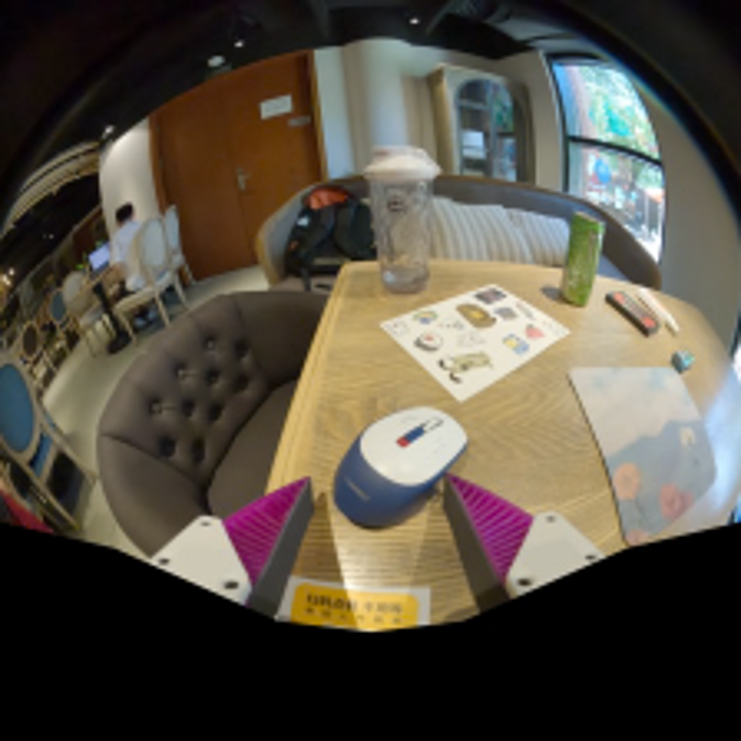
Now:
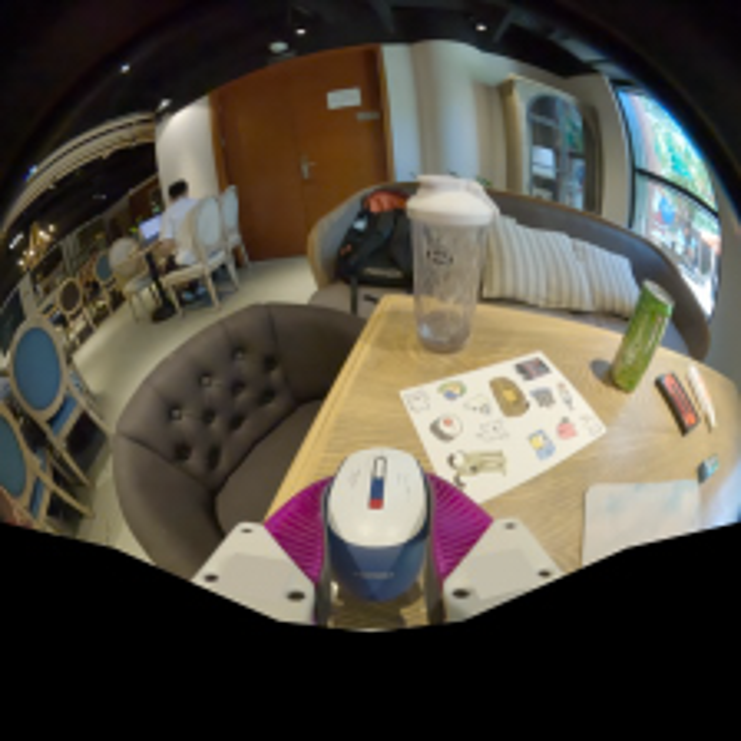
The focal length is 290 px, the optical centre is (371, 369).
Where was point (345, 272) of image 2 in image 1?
[295, 266]
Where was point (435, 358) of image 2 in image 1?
[403, 298]
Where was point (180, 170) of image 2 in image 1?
[122, 197]
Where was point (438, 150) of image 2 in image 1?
[369, 147]
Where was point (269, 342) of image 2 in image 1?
[237, 328]
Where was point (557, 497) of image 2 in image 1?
[545, 380]
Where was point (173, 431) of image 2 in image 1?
[156, 426]
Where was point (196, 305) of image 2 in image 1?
[149, 331]
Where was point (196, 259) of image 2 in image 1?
[145, 282]
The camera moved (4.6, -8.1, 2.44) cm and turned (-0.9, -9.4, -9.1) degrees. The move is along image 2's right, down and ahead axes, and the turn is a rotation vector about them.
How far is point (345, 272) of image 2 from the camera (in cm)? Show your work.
Match in image 1: (295, 266)
Lens distortion: too large to triangulate
Estimated depth ≈ 107.8 cm
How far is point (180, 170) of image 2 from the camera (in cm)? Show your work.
Match in image 1: (122, 197)
Lens distortion: too large to triangulate
Estimated depth ≈ 218.2 cm
